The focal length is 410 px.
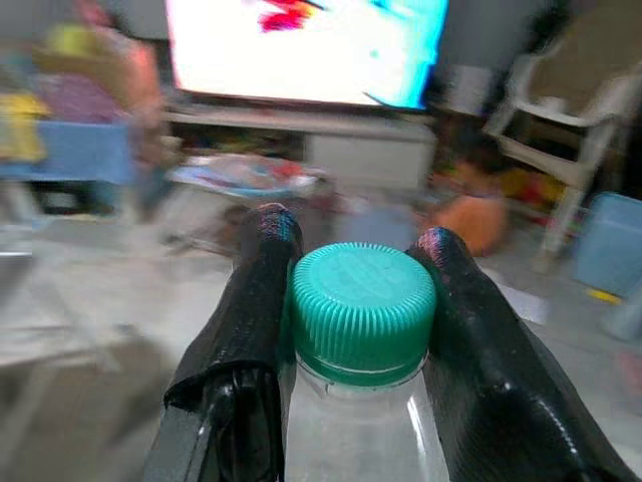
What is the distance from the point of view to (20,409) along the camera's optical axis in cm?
91.2

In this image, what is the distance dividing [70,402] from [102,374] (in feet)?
0.273

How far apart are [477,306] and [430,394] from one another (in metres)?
0.023

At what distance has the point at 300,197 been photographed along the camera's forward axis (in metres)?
1.238

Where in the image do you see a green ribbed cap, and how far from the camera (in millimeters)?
[361, 312], 67 millimeters

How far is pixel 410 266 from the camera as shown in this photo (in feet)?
0.264

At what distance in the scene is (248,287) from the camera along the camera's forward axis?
68 mm

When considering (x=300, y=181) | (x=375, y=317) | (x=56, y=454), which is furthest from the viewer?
(x=300, y=181)

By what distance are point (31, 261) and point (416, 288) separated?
90.9cm

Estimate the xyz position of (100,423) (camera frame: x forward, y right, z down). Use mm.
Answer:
(900, -489, 413)

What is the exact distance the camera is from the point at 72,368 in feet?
3.247

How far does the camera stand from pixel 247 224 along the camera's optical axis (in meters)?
0.093

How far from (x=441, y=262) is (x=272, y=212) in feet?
0.131

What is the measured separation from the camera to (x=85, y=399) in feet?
3.066

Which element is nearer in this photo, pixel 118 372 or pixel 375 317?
pixel 375 317

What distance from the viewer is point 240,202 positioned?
3.705 ft

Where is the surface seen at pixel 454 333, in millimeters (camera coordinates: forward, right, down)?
(67, 22, 16)

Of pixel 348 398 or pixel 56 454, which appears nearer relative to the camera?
pixel 348 398
